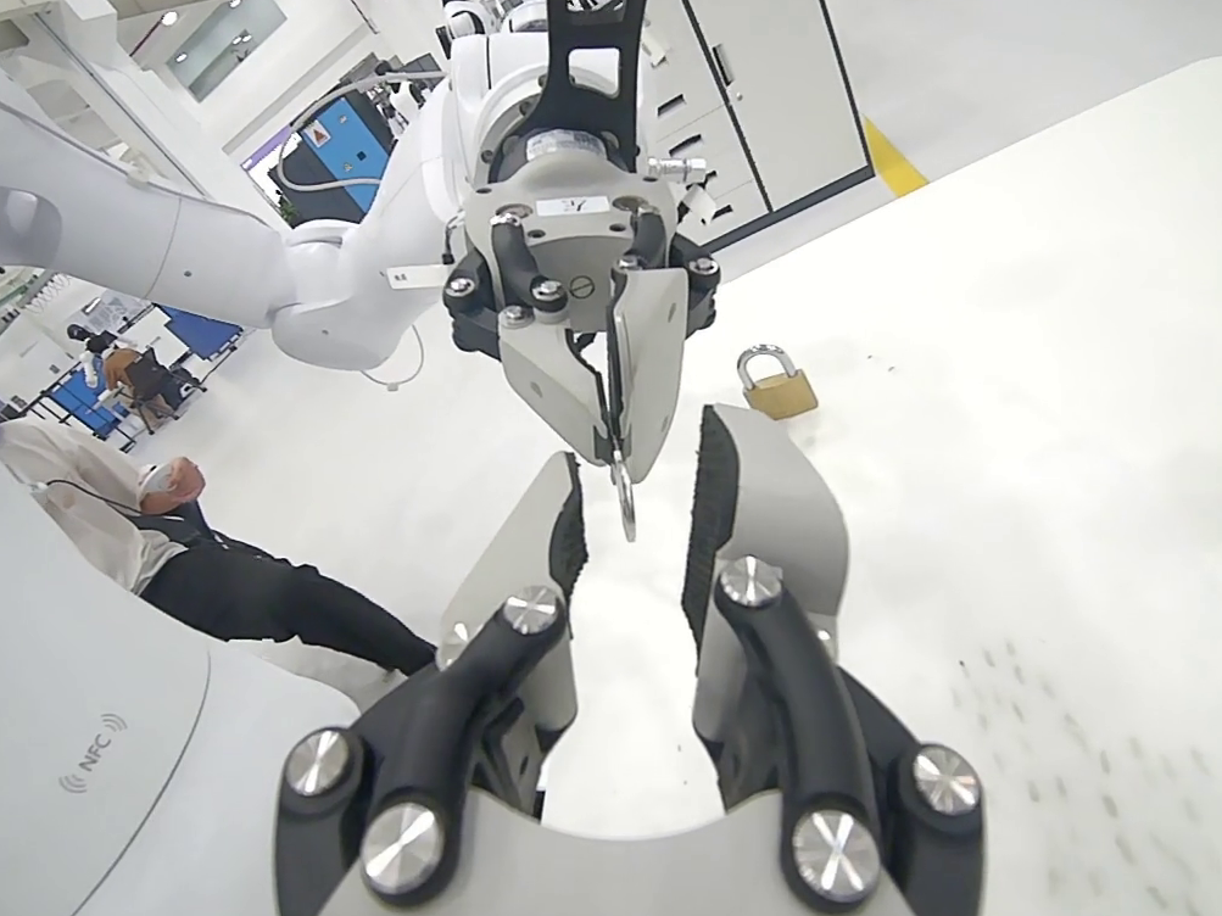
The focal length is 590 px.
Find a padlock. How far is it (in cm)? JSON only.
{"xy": [785, 396], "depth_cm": 41.3}
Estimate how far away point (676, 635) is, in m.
0.350
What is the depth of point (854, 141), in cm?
200.8
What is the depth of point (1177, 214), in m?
0.353
